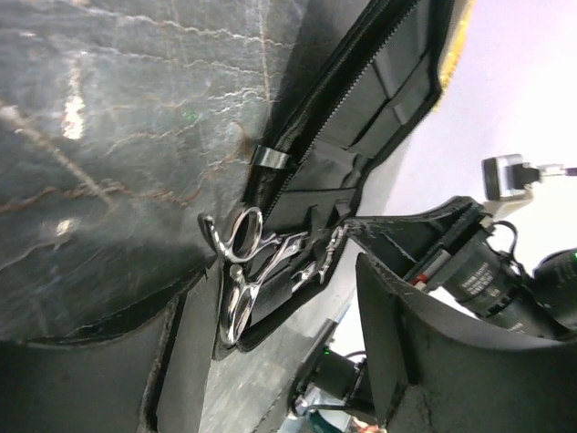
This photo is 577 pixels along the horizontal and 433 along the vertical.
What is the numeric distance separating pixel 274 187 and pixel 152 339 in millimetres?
94

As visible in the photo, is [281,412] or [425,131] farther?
[425,131]

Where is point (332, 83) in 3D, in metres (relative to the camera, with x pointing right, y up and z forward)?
(0.017, 0.052, 0.139)

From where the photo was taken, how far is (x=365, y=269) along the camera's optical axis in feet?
0.436

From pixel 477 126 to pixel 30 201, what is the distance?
2.566 ft

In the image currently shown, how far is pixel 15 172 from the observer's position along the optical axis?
70mm

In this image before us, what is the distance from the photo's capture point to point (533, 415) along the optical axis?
0.045 m

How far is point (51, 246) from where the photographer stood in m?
0.083

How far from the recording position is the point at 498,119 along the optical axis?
690 mm

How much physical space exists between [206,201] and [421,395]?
94 millimetres

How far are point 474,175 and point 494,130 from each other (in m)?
0.093

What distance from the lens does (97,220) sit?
0.092 metres

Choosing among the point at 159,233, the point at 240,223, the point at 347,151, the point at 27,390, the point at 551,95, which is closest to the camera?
the point at 27,390

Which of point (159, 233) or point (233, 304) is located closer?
point (159, 233)

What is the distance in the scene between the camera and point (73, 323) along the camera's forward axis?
97mm

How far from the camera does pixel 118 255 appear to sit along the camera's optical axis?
10.4 cm

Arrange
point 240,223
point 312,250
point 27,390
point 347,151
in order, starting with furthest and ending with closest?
1. point 312,250
2. point 347,151
3. point 240,223
4. point 27,390

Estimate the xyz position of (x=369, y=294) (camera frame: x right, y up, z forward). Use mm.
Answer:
(28, -27, 123)

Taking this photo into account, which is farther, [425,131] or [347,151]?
[425,131]

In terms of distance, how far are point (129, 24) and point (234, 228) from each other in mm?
86

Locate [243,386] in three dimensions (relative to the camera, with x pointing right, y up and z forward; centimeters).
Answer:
(-3.5, -13.3, 27.9)

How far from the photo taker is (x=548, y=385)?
0.138ft

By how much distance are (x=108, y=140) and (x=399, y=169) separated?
693 mm
